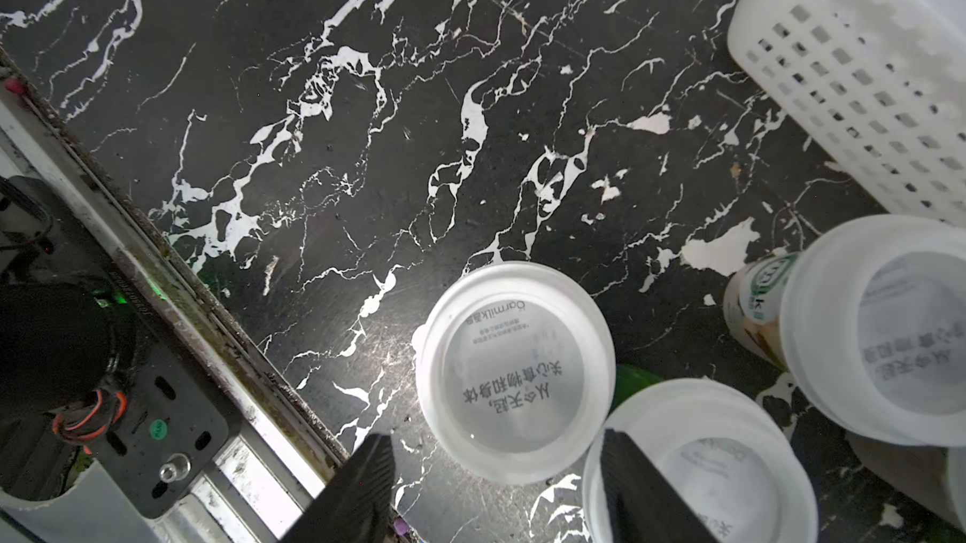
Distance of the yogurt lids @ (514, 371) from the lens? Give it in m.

About 0.13 m

